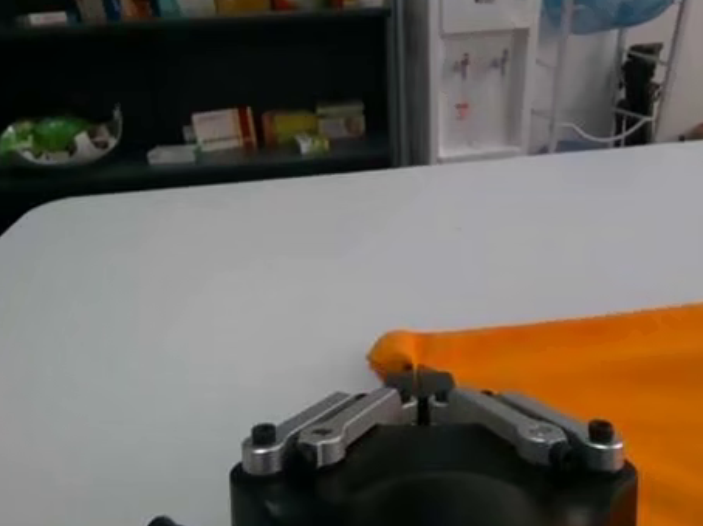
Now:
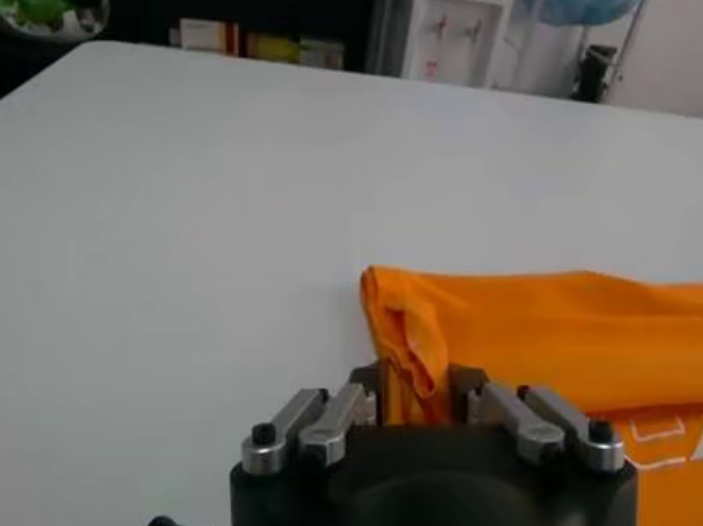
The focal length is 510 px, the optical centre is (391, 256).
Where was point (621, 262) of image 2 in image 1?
out of view
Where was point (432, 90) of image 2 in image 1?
[491, 185]
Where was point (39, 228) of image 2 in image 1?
out of view
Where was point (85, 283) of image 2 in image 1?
out of view
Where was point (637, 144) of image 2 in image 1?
out of view
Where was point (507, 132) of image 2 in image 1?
[624, 241]
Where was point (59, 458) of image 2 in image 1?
out of view
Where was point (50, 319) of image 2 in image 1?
out of view
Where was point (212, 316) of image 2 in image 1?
out of view
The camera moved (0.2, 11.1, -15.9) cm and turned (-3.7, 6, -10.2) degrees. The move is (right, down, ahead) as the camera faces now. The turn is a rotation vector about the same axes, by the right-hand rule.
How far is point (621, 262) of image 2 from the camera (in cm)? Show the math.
In image 1: out of view, so can't triangulate
Estimated depth ≈ 33.0 cm
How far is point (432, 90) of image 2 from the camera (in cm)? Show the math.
In image 1: (491, 185)
Lens distortion: small
With the camera's turn undone = (491, 185) rotated by (3.7, -6, 10.2) degrees = (451, 167)
Shift in y = 167 − 90 = 77 px
Pixels from centre = 167 − 256 = -89 px
Depth = (focal length × move down − pixels from centre × move ahead) / shift = (510 × 11.1 − (-89) × (-15.9)) / 77 = (5661 − 1415.1) / 77 = 4245.9 / 77 = 55.1 cm
